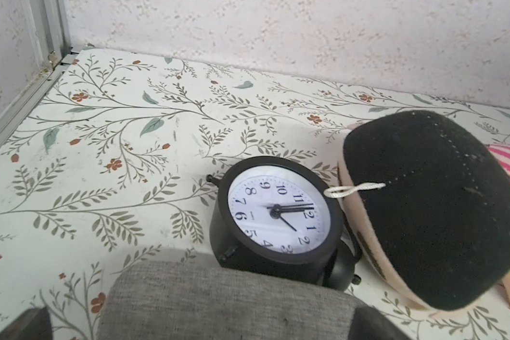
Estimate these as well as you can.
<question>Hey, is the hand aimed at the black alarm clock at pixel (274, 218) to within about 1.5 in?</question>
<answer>No</answer>
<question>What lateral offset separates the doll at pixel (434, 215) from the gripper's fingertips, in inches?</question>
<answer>right: 5.0</answer>
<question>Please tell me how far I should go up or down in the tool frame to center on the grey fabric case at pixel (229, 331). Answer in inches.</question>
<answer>down: 2.7</answer>
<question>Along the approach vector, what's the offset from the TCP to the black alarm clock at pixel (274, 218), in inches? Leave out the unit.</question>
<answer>4.3</answer>
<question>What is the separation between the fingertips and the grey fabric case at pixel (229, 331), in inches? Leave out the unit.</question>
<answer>3.2</answer>
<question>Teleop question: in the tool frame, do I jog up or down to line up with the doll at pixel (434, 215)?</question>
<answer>down</answer>
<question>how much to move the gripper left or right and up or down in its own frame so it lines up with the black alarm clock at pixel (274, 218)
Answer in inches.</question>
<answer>right: 1.7 and down: 2.1</answer>
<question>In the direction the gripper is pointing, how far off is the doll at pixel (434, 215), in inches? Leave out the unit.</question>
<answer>3.2</answer>
